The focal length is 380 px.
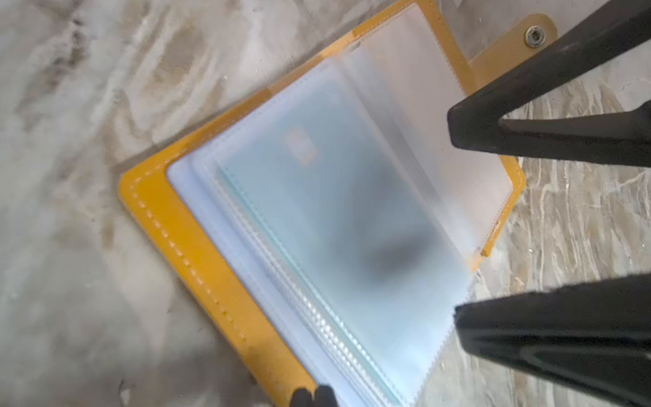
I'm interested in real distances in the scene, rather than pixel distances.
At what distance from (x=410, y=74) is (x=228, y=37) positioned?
0.08 m

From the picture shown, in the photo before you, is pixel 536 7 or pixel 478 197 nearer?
pixel 478 197

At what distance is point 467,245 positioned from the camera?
157 millimetres

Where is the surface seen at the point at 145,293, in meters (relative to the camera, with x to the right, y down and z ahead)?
(-0.047, 0.022, 0.098)

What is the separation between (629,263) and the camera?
0.831 ft

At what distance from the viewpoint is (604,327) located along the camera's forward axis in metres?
0.07

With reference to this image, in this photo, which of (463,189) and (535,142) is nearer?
(535,142)

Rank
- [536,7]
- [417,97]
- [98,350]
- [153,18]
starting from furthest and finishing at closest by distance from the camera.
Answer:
[536,7], [417,97], [153,18], [98,350]

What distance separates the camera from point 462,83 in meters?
0.18

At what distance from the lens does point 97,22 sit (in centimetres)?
10.5

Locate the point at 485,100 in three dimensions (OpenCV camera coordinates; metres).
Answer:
(0.049, -0.030, 0.120)

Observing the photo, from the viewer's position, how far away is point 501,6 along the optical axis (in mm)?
234

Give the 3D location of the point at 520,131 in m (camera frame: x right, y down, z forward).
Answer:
(0.063, -0.022, 0.126)

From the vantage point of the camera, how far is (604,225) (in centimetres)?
24.5

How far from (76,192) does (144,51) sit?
4.3 centimetres

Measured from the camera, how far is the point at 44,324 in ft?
0.28

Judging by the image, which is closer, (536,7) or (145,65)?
(145,65)

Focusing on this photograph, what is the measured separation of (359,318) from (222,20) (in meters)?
0.10

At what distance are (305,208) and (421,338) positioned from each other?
0.185 ft

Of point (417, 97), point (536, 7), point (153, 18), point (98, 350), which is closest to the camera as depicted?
point (98, 350)

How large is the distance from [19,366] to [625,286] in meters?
0.12

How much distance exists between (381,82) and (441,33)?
0.05m

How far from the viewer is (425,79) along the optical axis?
0.17 meters
